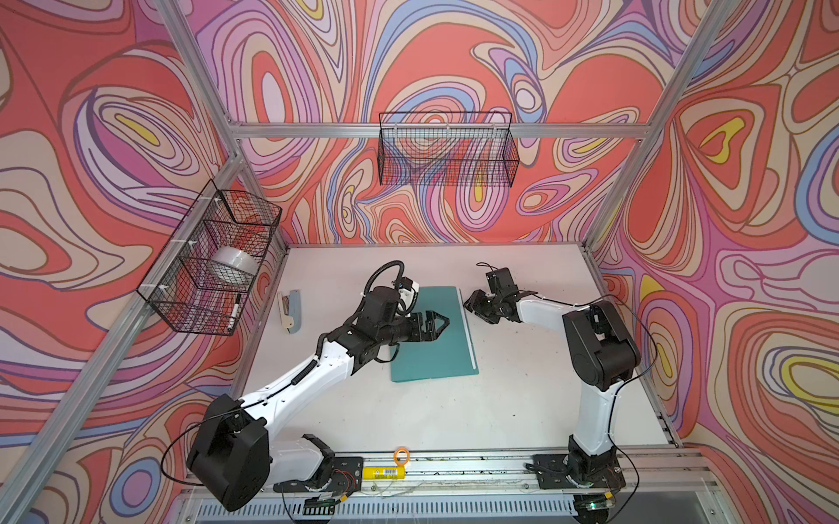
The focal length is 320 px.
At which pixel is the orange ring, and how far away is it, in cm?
(399, 449), 77.3 cm
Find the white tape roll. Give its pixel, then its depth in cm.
(241, 259), 77.2 cm
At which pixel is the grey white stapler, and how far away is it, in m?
(290, 304), 1.025 m
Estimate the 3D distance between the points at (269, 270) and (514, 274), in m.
0.899
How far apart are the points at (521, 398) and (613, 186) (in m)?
0.776
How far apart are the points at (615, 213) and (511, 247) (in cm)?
37.2
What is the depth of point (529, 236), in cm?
126.8
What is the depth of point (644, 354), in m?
0.981
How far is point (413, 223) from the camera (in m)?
1.213
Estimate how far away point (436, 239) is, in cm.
127.4
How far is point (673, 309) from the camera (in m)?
0.849
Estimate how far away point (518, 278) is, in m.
1.145
